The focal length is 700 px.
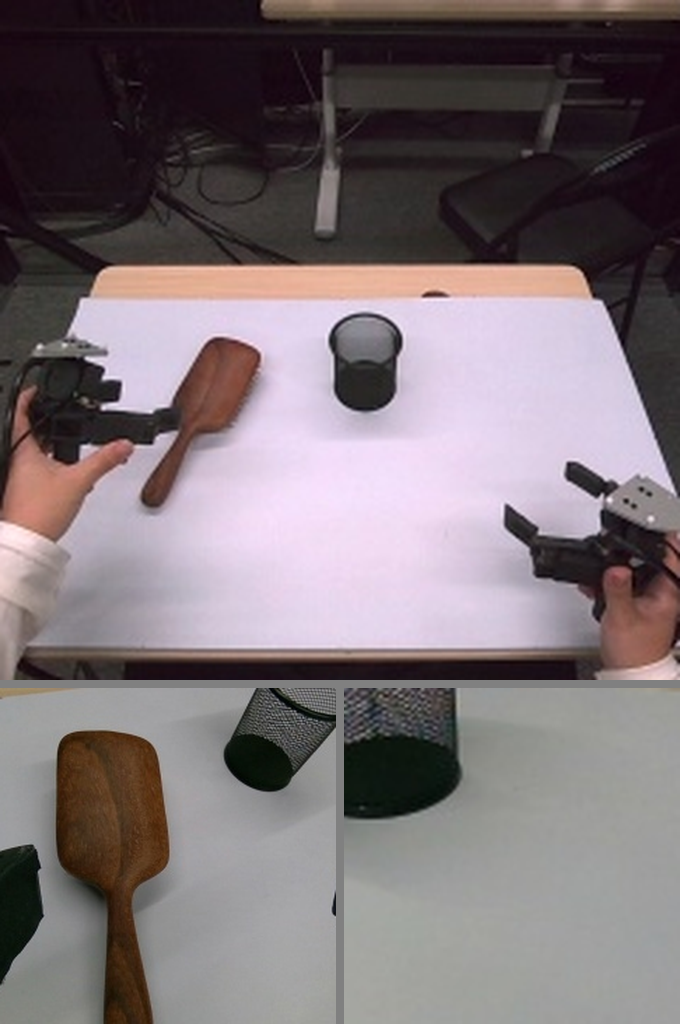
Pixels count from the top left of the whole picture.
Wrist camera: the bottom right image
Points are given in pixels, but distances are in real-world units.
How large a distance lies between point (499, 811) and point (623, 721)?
121mm

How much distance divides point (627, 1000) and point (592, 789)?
0.469 ft

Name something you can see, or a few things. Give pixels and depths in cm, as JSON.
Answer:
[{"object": "cup", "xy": [377, 693], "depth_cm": 30.4}]

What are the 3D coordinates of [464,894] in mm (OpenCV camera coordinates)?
(-20, 16, 289)

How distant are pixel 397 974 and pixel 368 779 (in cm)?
11.6

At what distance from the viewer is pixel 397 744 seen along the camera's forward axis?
1.051ft

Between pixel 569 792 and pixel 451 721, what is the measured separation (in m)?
0.07

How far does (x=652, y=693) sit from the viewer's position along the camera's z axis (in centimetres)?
46.0

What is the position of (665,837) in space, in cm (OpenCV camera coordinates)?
(6.5, -0.8, 32.5)

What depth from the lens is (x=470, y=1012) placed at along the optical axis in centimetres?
23.5

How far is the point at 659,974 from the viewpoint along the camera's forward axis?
25.2 centimetres

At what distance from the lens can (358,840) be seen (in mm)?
322

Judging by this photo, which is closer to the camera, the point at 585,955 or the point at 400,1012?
the point at 400,1012

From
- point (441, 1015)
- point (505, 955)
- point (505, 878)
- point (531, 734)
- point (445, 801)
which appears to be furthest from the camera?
point (531, 734)

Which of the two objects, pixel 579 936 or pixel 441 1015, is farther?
pixel 579 936

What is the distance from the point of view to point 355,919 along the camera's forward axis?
0.27 m

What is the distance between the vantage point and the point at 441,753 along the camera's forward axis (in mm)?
341

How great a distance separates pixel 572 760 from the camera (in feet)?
1.27
